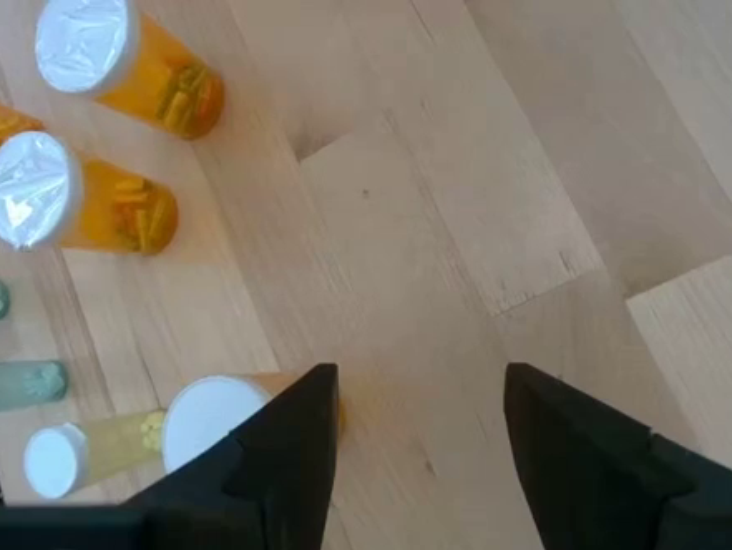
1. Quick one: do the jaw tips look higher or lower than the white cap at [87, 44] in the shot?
The jaw tips are lower in the shot.
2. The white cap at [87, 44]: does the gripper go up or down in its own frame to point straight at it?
Move up.
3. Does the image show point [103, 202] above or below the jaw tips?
In the image, point [103, 202] is above the jaw tips.
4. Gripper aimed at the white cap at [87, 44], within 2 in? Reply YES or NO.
NO.
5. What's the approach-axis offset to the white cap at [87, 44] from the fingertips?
Something like 12.0 cm.
